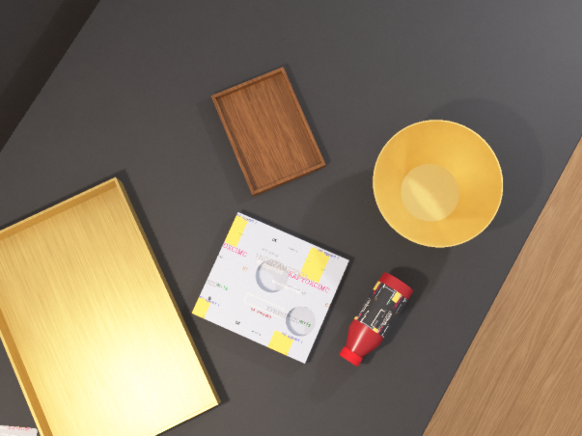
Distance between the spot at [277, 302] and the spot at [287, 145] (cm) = 22.8
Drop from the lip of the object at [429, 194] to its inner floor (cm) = 7.2
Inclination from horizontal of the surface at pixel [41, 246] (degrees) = 0
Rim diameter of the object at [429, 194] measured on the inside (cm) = 17.1
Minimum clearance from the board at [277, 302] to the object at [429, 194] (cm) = 8.4
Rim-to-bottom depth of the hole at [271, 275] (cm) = 1.3
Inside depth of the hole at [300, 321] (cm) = 1.2
